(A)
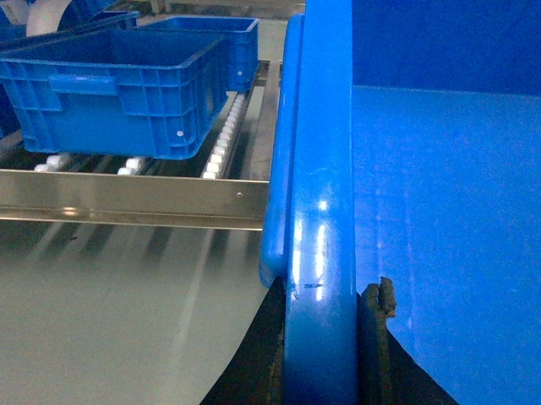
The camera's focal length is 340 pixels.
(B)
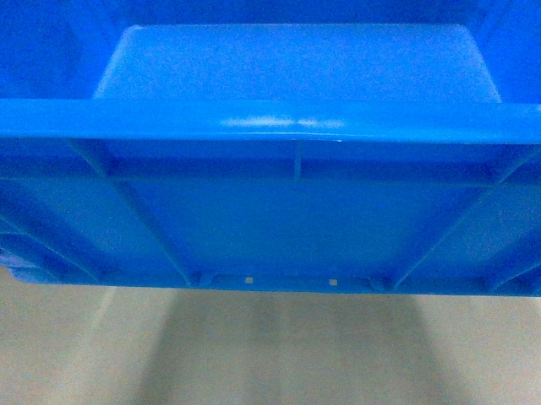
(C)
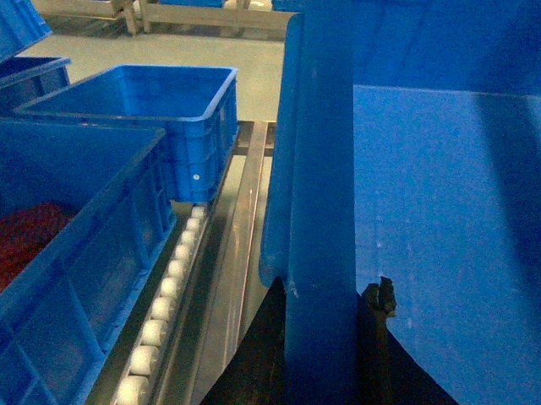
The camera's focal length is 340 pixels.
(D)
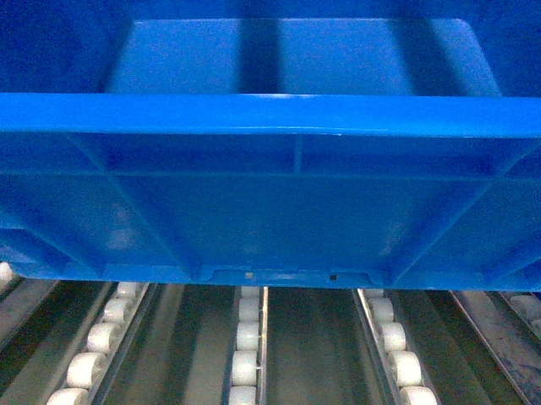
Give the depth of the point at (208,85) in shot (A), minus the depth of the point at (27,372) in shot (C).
19.4 in
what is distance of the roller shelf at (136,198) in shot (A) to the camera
22.1 in
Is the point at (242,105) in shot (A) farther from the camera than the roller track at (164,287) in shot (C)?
Yep
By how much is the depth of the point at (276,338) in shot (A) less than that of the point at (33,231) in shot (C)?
16.2 in
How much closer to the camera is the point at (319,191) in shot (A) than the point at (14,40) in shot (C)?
25.9 in
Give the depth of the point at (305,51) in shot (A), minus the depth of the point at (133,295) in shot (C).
-12.4 in
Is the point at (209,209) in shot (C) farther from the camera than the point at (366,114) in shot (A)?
Yep
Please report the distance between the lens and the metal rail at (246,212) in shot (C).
22.1 in
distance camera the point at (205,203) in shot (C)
24.2 in
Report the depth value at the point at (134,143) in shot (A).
23.9 in
